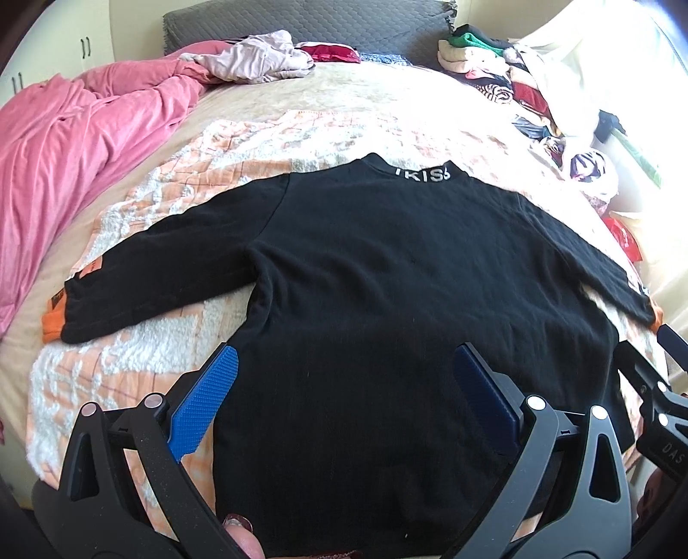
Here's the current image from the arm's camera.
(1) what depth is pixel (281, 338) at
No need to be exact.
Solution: 19 centimeters.
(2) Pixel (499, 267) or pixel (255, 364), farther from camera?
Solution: Pixel (499, 267).
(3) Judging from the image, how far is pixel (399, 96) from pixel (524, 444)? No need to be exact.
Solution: 90 centimeters.
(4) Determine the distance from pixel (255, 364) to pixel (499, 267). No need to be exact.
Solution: 27 centimeters.
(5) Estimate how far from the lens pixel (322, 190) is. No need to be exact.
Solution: 31 centimeters.
